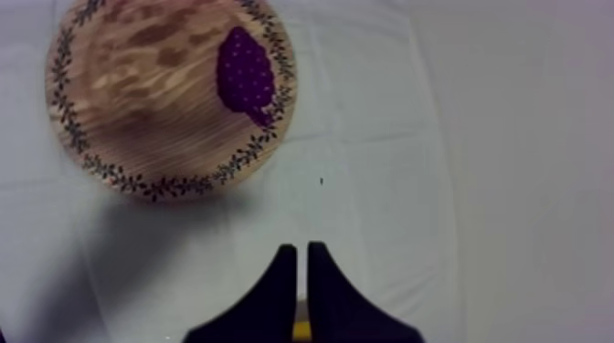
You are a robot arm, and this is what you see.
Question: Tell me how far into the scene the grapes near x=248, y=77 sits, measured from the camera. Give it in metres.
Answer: approximately 0.369 metres

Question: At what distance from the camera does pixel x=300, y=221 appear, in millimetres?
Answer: approximately 434 millimetres

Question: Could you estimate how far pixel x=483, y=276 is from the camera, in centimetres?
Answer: approximately 54.4 centimetres

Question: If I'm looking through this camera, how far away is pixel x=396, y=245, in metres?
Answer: approximately 0.503 metres

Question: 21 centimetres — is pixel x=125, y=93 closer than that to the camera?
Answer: no

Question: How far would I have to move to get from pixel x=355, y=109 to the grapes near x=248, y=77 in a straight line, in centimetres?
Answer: approximately 17.1 centimetres

